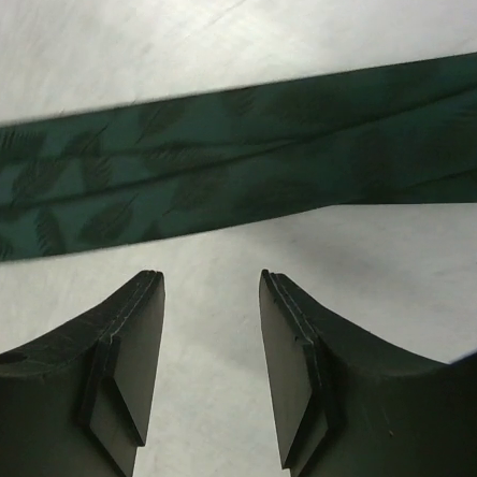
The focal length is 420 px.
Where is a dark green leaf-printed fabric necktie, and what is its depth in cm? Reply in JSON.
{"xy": [461, 128], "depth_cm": 17.8}
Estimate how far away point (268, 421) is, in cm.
24.4
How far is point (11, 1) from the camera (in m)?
0.206
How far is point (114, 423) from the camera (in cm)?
8.3
